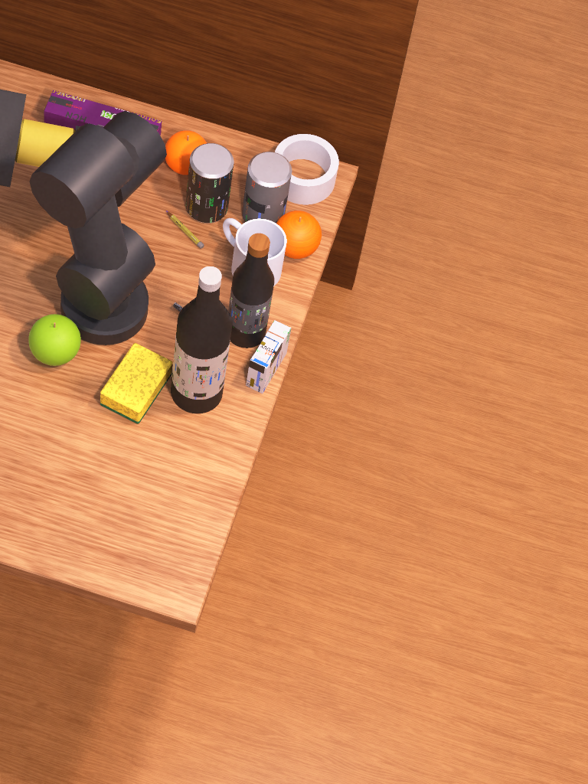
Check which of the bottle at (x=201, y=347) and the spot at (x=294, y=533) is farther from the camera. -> the spot at (x=294, y=533)
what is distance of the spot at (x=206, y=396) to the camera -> 2.90 m
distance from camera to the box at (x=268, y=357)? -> 2.92 m
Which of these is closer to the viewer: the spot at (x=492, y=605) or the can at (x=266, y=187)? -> the can at (x=266, y=187)
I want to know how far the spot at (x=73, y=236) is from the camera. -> 2.83 m
